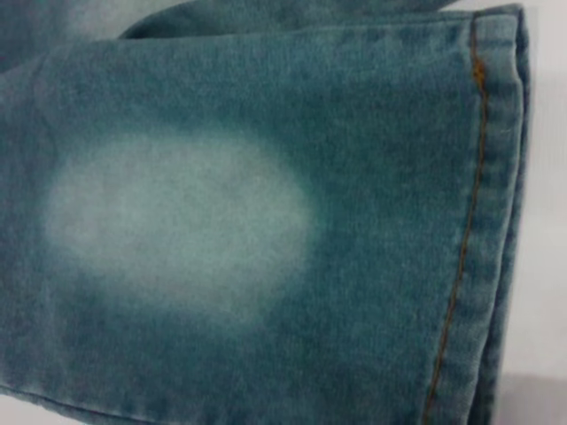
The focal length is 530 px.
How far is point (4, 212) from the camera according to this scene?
350mm

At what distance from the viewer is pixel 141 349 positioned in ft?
0.902

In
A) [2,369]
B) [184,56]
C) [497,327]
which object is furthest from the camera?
[2,369]

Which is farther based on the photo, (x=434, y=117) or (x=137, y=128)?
(x=137, y=128)

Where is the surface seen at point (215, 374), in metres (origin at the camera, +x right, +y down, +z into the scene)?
(-0.034, 0.075, 0.249)

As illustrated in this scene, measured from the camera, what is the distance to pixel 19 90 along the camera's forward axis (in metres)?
0.321

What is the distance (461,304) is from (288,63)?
12.1cm

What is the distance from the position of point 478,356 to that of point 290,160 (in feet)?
0.371

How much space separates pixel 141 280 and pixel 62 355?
0.070 meters

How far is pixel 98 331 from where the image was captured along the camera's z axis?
292 millimetres

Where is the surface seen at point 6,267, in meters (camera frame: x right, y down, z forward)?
(-0.178, 0.034, 0.340)

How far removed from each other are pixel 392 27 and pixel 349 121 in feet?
0.133

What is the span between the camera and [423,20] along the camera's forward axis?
0.210m

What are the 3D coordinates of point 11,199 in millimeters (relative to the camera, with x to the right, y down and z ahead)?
(-179, -9, 348)

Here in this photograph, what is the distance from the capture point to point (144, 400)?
0.268 m

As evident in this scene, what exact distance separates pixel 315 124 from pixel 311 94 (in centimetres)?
1.3

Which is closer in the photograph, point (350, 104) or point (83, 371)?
point (350, 104)

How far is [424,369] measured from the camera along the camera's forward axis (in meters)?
0.200

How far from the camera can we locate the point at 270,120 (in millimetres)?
246

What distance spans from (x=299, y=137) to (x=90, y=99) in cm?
12.7

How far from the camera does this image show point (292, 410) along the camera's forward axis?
0.742ft

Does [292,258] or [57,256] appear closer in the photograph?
[292,258]

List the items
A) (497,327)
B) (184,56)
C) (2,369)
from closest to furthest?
(497,327) → (184,56) → (2,369)
